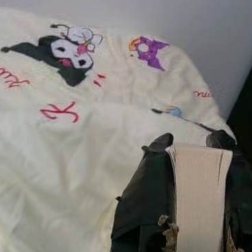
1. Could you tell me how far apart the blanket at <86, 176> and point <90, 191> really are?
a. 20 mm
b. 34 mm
a
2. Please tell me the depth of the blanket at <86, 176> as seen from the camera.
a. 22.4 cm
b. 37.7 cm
b
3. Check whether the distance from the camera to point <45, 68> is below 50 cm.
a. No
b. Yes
a
